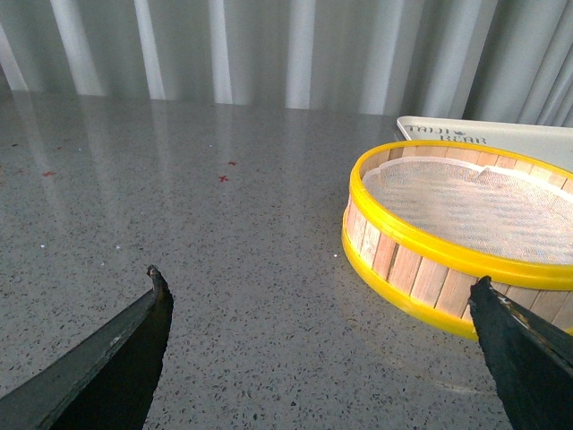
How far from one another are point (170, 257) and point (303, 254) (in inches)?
4.45

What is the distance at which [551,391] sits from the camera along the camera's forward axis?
73 millimetres

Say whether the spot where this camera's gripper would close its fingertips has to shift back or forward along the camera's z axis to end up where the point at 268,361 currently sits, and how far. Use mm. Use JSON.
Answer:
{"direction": "forward", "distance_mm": 117}

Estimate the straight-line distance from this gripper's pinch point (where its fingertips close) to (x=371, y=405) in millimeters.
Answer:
132

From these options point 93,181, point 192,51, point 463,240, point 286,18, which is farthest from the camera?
point 192,51

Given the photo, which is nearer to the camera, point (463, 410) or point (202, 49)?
point (463, 410)

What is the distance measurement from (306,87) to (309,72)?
1.24 inches

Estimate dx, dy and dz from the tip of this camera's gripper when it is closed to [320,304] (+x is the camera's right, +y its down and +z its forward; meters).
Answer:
(0.016, 0.040, 0.162)

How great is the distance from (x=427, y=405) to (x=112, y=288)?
0.746 feet

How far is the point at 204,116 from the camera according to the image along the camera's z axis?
26.68 inches

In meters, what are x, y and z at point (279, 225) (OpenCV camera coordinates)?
(-0.006, 0.005, 0.355)

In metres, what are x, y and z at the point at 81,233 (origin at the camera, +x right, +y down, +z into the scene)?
(-0.188, 0.012, 0.327)

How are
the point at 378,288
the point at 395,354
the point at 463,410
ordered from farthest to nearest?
the point at 378,288, the point at 395,354, the point at 463,410

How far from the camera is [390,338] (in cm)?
23.9

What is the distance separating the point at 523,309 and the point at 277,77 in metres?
0.695

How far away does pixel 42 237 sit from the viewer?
1.041ft

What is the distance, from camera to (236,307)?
10.09 inches

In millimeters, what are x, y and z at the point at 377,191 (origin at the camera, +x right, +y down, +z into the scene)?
(88, -28, 344)

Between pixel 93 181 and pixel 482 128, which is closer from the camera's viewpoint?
pixel 93 181

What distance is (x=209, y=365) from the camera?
214 mm

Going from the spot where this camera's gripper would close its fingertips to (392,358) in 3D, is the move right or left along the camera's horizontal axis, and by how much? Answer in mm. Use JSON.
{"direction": "right", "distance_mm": 59}

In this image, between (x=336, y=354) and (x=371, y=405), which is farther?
(x=336, y=354)

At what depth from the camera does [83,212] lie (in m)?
0.357

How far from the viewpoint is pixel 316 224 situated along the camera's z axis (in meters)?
0.360

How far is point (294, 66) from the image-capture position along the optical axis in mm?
680

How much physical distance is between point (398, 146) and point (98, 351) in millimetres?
358

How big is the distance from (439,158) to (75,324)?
374 millimetres
